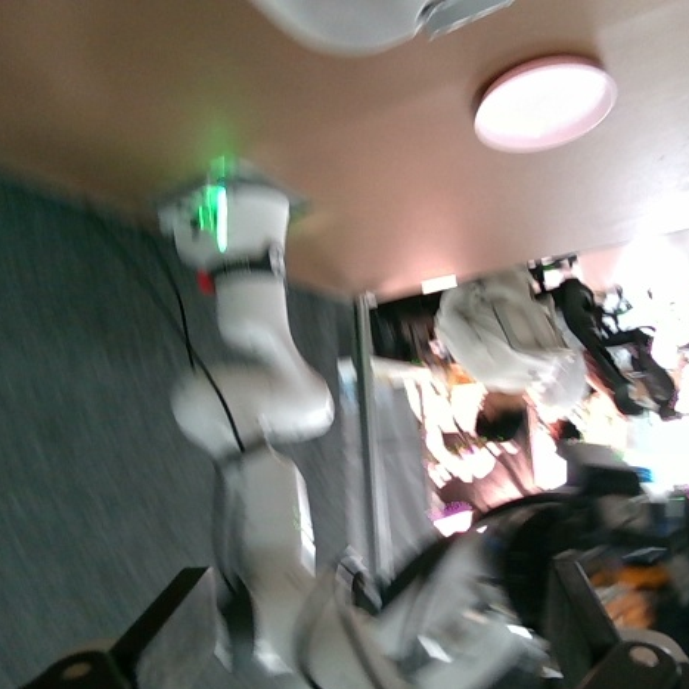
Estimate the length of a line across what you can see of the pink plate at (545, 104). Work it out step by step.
Physical size ≈ 18.9 cm
Edge pixels: (474, 117), (616, 89)
Apparent size = √((616 - 474)² + (117 - 89)²) = 145 px
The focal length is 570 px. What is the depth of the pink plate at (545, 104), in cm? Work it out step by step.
Depth = focal length · physical size / apparent size = 570 · 18.9 / 145 = 74.3 cm
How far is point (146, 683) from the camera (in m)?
0.11
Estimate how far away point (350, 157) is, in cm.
86.6
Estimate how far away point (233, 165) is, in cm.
85.0
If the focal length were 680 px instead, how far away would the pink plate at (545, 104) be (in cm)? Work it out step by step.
Depth = focal length · physical size / apparent size = 680 · 18.9 / 145 = 88.6 cm
